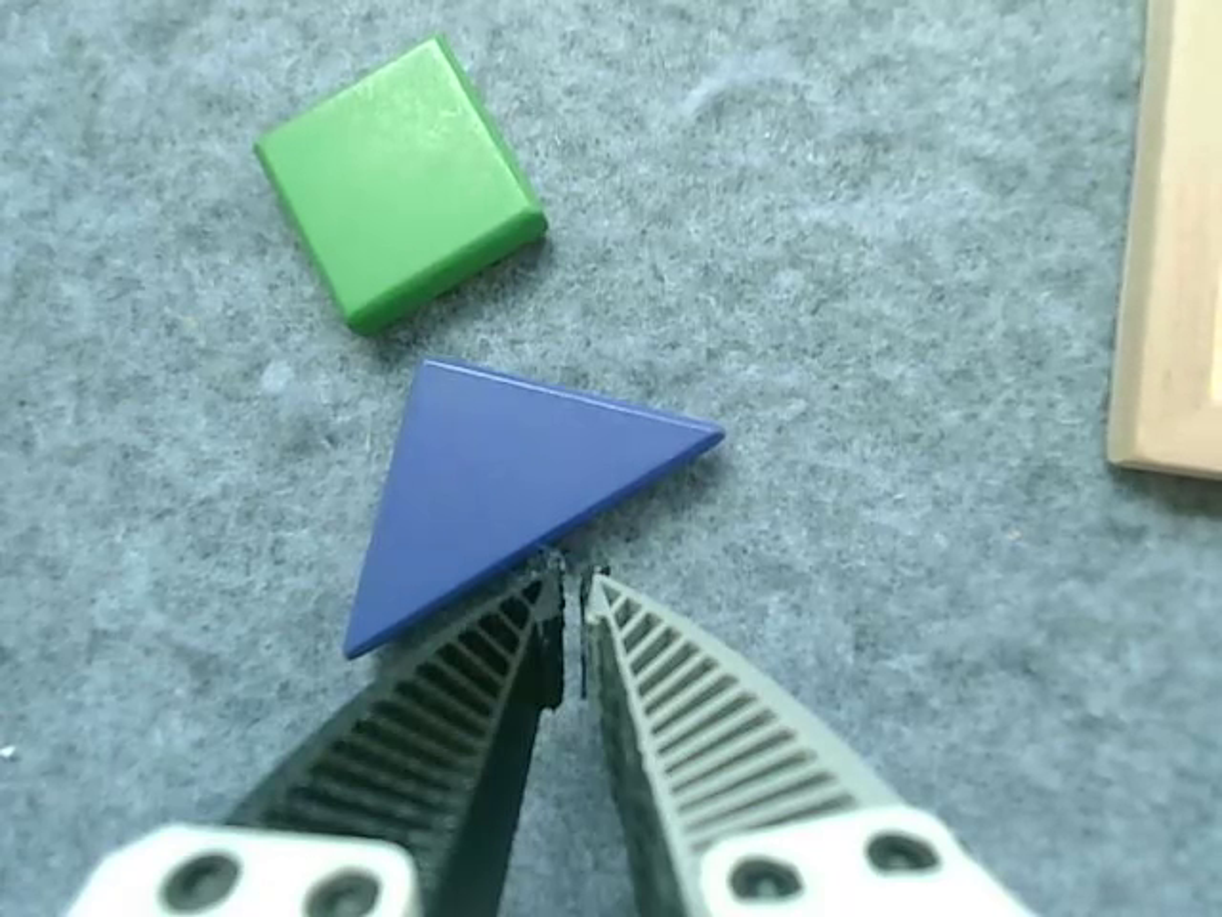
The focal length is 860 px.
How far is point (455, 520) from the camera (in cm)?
12.7
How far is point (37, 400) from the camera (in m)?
0.145
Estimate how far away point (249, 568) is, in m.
0.139
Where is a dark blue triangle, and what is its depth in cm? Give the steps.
Location: (505, 486)
Edge pixels: (426, 362), (538, 549)
Apparent size = √((538 - 426)² + (549 - 362)²) = 218 px
True size ≈ 3.3 cm
Distance = focal length · true size / apparent size = 860 · 3.3 / 218 = 13.0 cm
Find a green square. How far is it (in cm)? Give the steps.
Location: (401, 180)
Edge pixels: (346, 89), (457, 286)
Apparent size = √((457 - 346)² + (286 - 89)²) = 226 px
True size ≈ 3.6 cm
Distance = focal length · true size / apparent size = 860 · 3.6 / 226 = 13.7 cm
